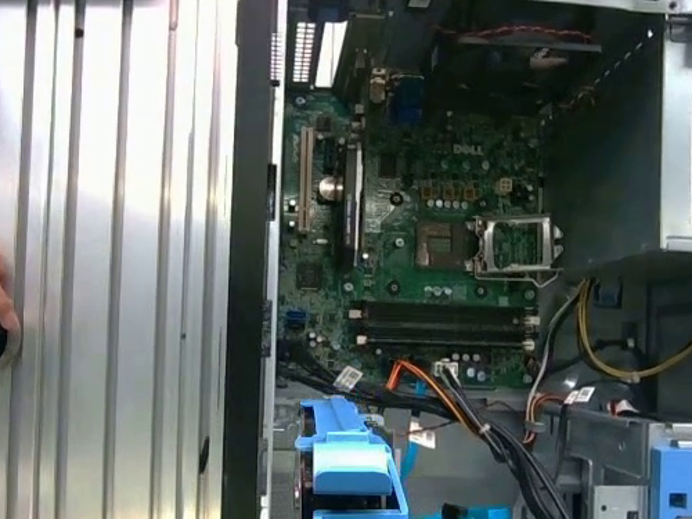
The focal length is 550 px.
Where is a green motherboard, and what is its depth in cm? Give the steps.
Location: (432, 179)
Opposite edges: (404, 356), (415, 123)
Apparent span = sqrt((415 - 404)^2 + (356 - 123)^2) = 233 px
True span ≈ 19.7 cm
Distance = focal length * true span / apparent span = 550 * 19.7 / 233 = 46.5 cm
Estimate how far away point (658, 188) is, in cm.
33.3
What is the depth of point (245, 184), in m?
0.30
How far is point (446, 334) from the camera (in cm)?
45.4
